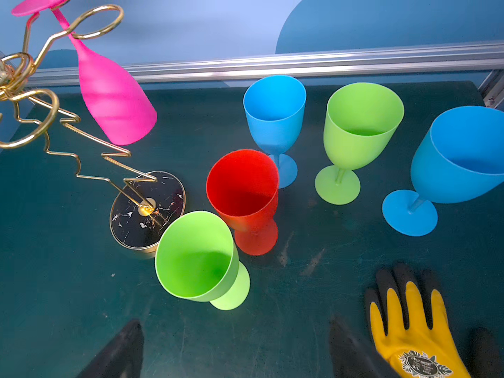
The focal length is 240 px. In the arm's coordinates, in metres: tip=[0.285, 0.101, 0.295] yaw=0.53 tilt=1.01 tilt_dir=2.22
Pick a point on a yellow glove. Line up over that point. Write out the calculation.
Yellow glove: pixel (417, 349)
Where the gripper would land: (267, 338)
Error right in the image ≈ 0.169 m
Error up in the image ≈ -0.013 m
Image right, in the arm's axes = (cos(yaw), sin(yaw)) = (cos(0.53), sin(0.53)) = (0.863, 0.506)
Image up, in the arm's axes = (-sin(yaw), cos(yaw)) = (-0.506, 0.863)
Move = error right × image right + error up × image up = 0.169 × (0.863, 0.506) + (-0.013) × (-0.506, 0.863) = (0.152, 0.074) m
Target = tip + move = (0.285, 0.101) + (0.152, 0.074) = (0.437, 0.175) m
Length of the move = √(0.152² + 0.074²) = 0.169 m
Lined up before the move (within 0.02 m)? 0.169 ≥ 0.02, so no
